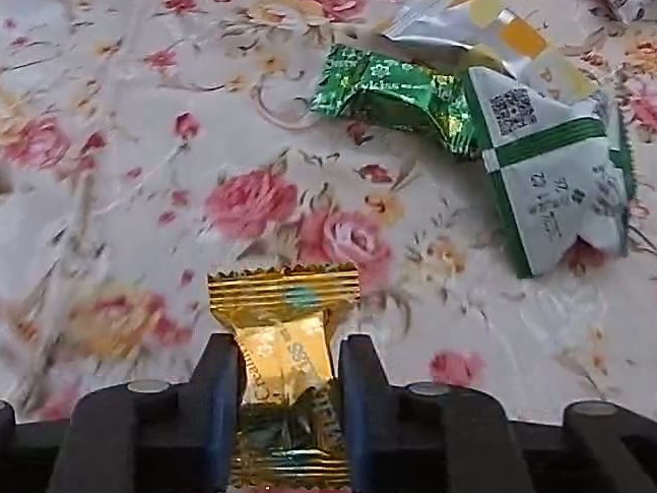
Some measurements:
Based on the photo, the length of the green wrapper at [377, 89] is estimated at 2 inches.
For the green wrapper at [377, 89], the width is 1 inch.
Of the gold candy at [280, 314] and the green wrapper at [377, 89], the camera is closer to the gold candy.
